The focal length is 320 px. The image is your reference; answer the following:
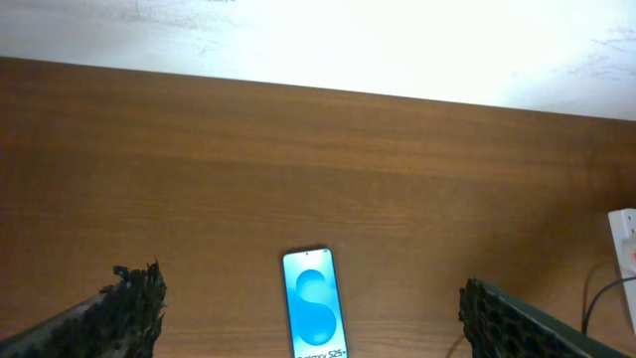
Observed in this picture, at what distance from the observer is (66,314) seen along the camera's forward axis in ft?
0.212

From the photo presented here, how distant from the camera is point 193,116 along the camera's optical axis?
0.522m

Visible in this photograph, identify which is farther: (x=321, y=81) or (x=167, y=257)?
(x=321, y=81)

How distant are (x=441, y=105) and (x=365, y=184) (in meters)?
0.218

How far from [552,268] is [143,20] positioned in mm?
728

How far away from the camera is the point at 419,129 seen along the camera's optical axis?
57.3 centimetres

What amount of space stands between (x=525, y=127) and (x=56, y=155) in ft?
2.610

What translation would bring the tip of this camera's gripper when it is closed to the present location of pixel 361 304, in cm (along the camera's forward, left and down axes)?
(37.9, -6.4, 15.0)

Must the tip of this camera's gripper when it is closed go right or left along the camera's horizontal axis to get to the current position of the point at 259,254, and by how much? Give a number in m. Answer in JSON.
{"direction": "left", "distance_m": 0.086}

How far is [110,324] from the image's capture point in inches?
2.88

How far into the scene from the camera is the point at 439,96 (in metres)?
0.589

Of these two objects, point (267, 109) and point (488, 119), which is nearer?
point (267, 109)

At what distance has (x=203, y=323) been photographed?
439mm

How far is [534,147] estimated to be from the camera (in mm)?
595

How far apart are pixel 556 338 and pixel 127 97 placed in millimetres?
599

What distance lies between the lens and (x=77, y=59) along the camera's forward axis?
0.511 metres

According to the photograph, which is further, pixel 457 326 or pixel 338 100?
pixel 338 100

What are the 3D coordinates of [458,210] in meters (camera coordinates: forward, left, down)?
(0.539, -0.234, 0.051)

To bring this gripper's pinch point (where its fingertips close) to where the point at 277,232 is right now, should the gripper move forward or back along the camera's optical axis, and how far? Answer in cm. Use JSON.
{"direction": "forward", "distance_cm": 39.3}

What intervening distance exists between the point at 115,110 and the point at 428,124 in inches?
20.64

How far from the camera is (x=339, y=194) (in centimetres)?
51.8

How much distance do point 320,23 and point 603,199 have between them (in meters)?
0.595

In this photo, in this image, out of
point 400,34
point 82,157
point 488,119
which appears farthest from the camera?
point 488,119

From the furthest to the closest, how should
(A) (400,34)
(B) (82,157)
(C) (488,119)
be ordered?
(C) (488,119)
(B) (82,157)
(A) (400,34)

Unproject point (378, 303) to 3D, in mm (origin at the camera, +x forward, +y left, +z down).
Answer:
(478, -88, 184)

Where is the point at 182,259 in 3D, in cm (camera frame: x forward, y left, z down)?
(45.9, 19.4, 11.3)

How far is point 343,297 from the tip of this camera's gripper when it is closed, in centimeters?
40.5
